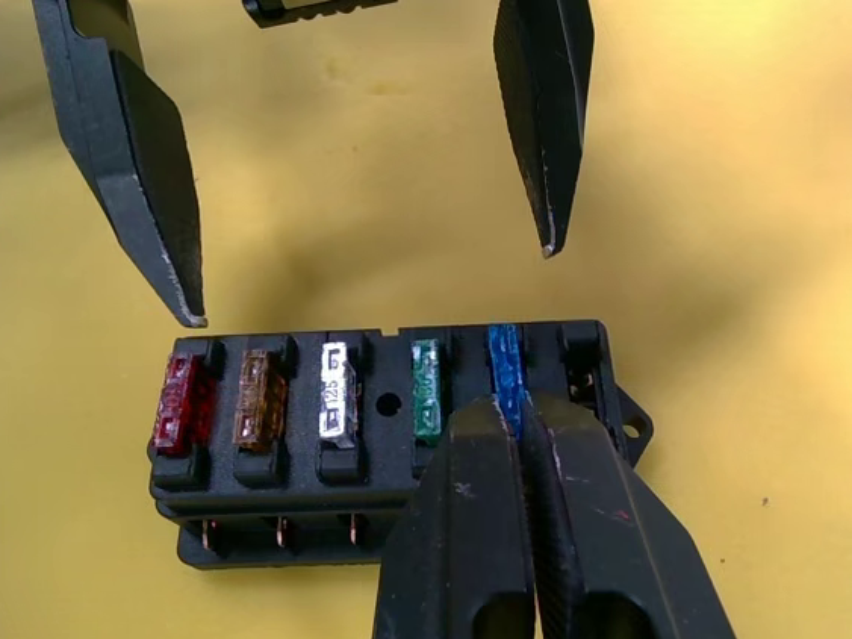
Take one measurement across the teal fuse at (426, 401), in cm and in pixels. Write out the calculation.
Physical span: about 2.1 cm
Edges: (425, 339), (428, 444)
Apparent span = sqrt((428 - 425)^2 + (444 - 339)^2) = 105 px
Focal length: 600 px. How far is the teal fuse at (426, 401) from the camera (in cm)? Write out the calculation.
Depth = focal length * physical span / apparent span = 600 * 2.1 / 105 = 12.0 cm
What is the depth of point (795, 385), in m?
0.145
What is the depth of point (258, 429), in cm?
10.7
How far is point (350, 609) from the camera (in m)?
0.126
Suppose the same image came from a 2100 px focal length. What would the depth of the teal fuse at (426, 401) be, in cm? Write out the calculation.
Depth = focal length * physical span / apparent span = 2100 * 2.1 / 105 = 42.0 cm
